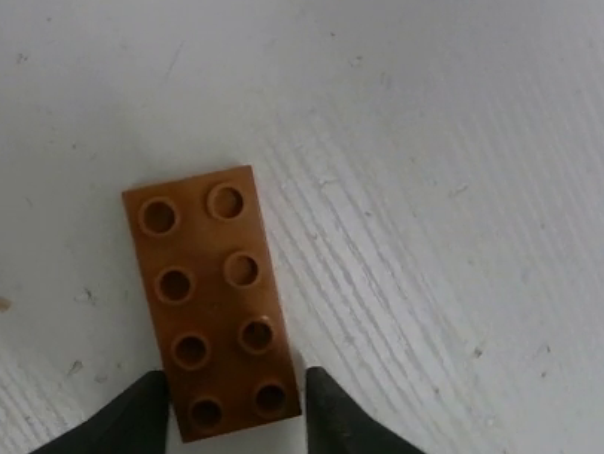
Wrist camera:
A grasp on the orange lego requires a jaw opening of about 3.0cm.
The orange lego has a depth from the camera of 13.8cm.
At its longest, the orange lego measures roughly 6.1cm.
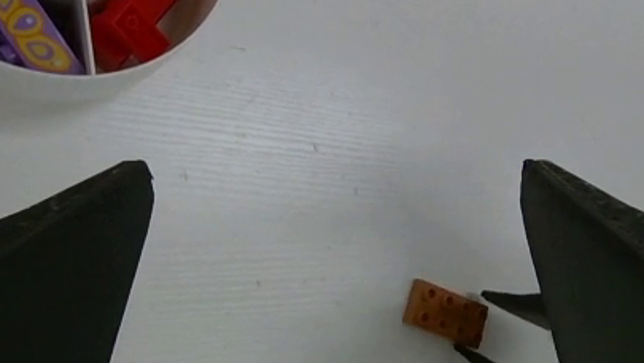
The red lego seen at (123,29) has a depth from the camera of 29.2cm.
